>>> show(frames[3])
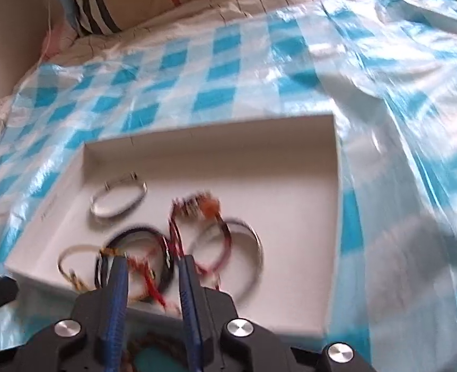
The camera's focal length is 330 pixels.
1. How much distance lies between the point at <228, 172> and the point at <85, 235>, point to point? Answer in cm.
15.7
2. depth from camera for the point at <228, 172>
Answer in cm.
30.4
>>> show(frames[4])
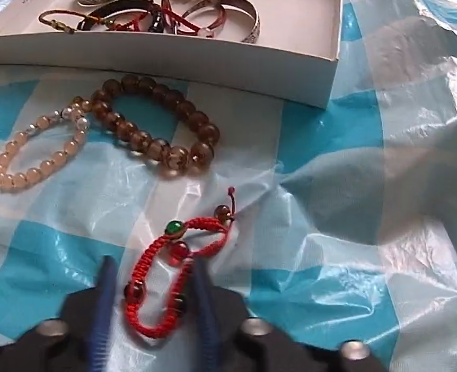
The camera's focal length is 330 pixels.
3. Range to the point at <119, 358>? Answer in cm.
9.1
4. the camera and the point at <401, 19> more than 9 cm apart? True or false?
true
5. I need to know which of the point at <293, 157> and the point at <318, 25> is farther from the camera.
point at <318, 25>
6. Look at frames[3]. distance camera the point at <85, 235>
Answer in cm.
30.5
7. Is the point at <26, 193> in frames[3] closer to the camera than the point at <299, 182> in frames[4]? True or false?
false
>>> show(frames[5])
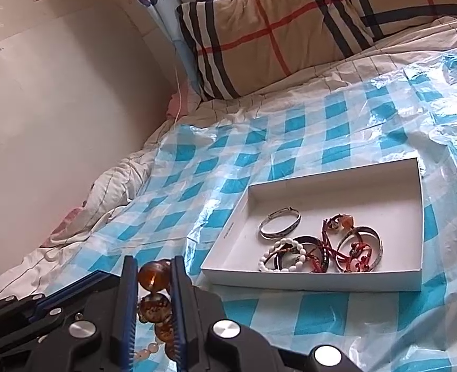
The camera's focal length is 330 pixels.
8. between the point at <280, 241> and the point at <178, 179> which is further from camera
point at <178, 179>
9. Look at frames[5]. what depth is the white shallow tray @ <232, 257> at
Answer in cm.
48.5
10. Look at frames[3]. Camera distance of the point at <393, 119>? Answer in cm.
25.3
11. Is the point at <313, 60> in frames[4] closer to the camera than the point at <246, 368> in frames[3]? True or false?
false
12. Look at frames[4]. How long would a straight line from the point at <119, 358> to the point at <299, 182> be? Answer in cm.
9.8
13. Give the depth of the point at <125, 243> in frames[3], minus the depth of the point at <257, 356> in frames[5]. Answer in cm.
21.4
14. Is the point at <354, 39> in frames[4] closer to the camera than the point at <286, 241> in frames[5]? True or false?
true
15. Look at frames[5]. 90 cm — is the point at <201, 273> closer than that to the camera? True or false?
true
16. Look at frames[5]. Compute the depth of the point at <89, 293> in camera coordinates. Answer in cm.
17.0
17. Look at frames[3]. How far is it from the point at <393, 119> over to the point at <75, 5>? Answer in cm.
98.7
